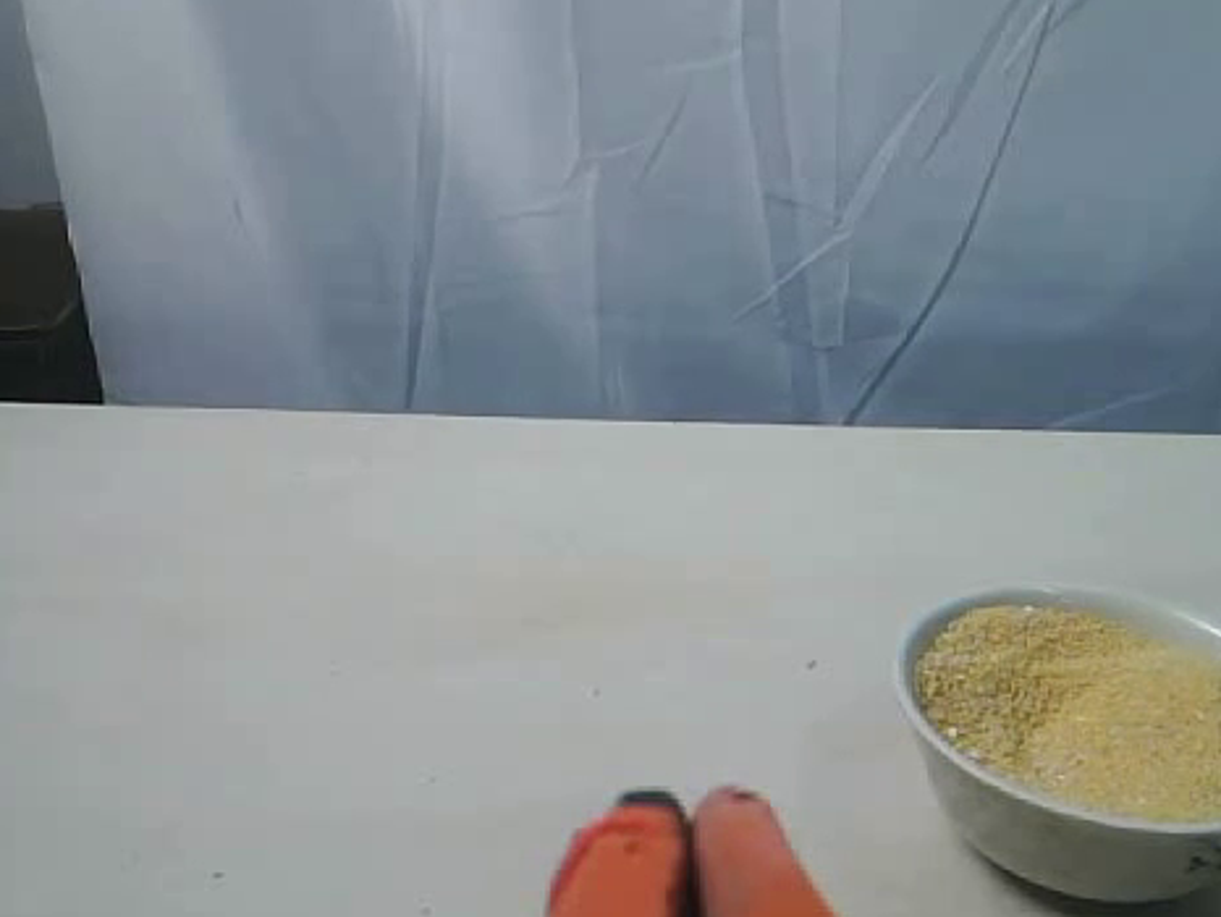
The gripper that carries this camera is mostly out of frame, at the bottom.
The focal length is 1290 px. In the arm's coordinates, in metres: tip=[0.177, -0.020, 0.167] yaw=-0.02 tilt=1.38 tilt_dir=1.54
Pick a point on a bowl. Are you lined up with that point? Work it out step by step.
Bowl: pixel (1080, 834)
Going straight down, the gripper lands: below the image
Error right in the image ~ 0.116 m
Error up in the image ~ 0.178 m
Image right, in the arm's axes = (cos(yaw), sin(yaw)) = (cos(-0.02), sin(-0.02)) = (1.000, -0.020)
Image up, in the arm's axes = (-sin(yaw), cos(yaw)) = (0.020, 1.000)
Move = error right * image right + error up * image up = 0.116 * (1.000, -0.020) + 0.178 * (0.020, 1.000) = (0.120, 0.176) m
Goal = tip + move = (0.177, -0.020) + (0.120, 0.176) = (0.297, 0.156) m
Distance to move = sqrt(0.120**2 + 0.176**2) = 0.213 m
Lined up (within 0.02 m)? 0.213 >= 0.02, so no
